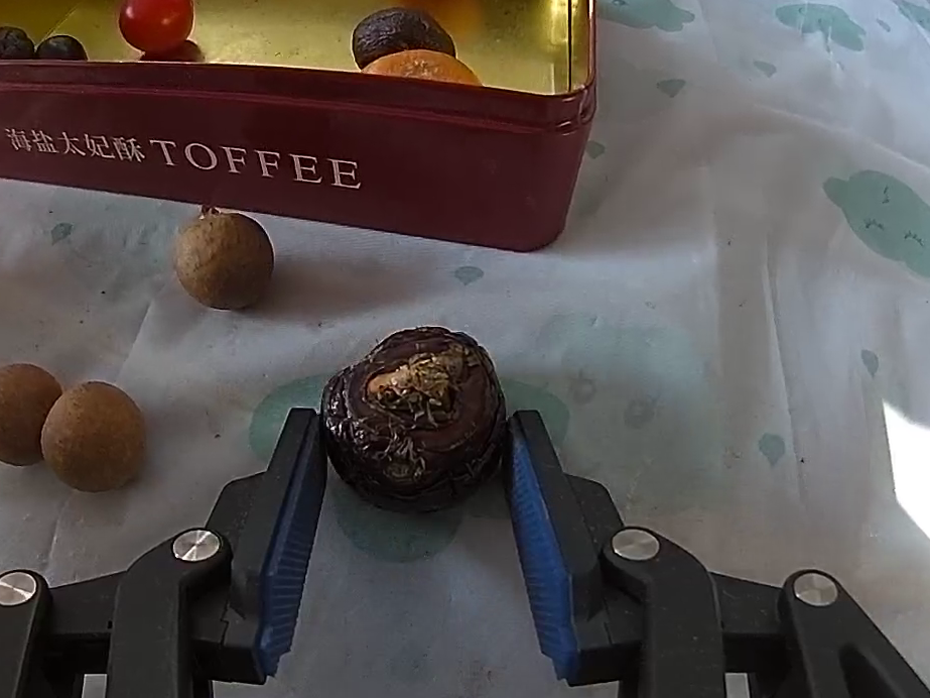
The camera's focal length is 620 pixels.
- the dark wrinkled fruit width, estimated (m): 0.036
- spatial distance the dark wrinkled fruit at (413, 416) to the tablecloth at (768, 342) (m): 0.104
